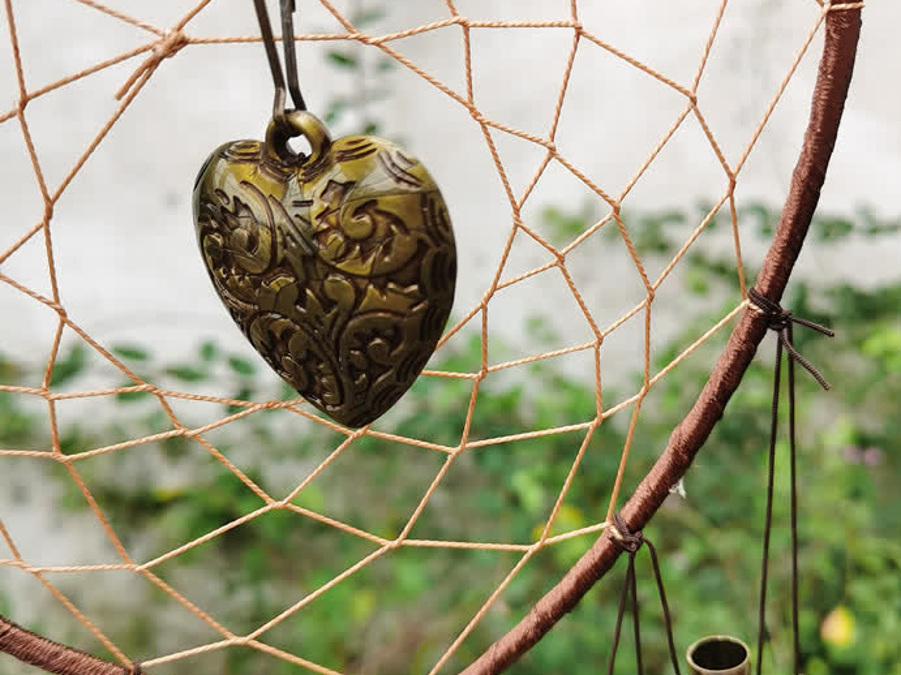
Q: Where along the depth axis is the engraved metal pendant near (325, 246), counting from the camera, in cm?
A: 20.5 centimeters
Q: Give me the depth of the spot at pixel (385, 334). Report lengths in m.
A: 0.211 meters
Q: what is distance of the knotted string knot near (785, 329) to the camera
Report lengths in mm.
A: 229 millimeters
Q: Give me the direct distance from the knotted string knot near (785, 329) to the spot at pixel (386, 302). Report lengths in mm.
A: 61 millimeters
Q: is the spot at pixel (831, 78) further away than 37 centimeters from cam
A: no
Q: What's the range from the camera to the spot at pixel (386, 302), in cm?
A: 20.8 centimeters
